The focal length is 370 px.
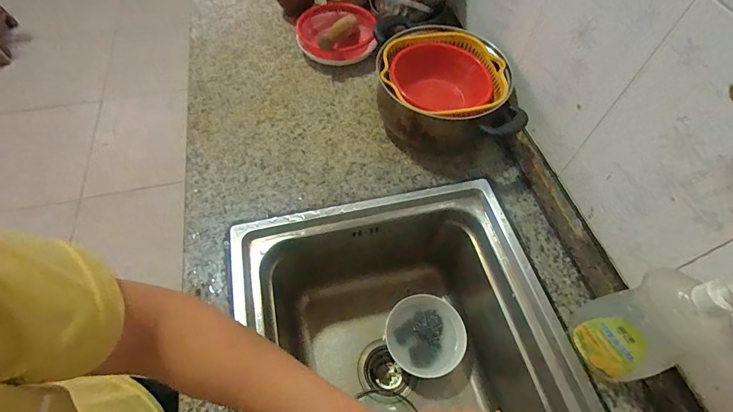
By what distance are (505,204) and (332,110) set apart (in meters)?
0.38

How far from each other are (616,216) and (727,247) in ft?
0.46

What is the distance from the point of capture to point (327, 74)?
0.82 meters

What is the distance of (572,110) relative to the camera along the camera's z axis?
21.96 inches

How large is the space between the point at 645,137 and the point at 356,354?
58.6 cm

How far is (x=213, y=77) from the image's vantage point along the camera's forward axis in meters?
0.82

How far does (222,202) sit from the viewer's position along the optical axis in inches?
25.22

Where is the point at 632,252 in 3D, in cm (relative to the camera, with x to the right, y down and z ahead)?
(35.4, 6.2, 49.6)

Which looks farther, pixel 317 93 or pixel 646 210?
pixel 317 93

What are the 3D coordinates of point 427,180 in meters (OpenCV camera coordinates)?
(0.110, -0.046, 0.671)

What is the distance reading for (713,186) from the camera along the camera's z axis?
0.38m

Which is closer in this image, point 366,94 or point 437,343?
point 437,343

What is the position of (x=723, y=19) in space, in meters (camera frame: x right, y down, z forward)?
(0.332, -0.173, 0.347)

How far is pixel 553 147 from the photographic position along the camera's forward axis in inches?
24.19

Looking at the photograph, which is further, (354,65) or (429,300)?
(354,65)

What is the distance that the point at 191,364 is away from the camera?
293 millimetres

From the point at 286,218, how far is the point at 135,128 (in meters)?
1.73

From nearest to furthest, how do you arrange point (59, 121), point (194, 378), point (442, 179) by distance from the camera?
point (194, 378), point (442, 179), point (59, 121)

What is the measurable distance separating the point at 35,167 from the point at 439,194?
7.229 feet

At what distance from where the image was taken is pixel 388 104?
64.4 centimetres

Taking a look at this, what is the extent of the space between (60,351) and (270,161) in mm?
501

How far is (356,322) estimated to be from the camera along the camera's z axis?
762 millimetres

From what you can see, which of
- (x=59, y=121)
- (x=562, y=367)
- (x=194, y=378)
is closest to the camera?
(x=194, y=378)
